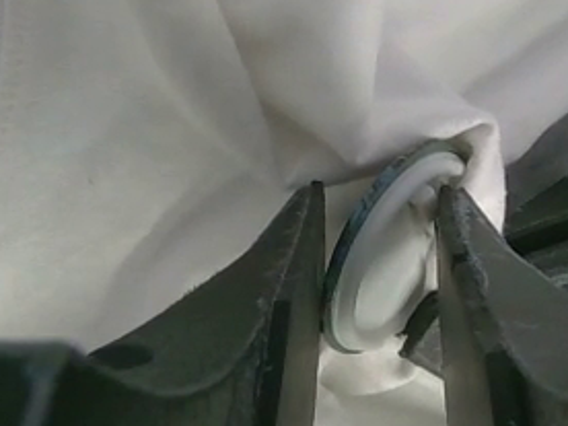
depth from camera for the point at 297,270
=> Around 10.7 cm.
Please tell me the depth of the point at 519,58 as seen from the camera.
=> Around 21.5 cm.
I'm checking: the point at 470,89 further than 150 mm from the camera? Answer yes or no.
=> Yes.
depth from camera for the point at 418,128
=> Around 14.8 cm.
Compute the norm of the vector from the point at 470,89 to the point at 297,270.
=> Around 11.8 cm.
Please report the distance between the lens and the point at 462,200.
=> Around 13.2 cm.
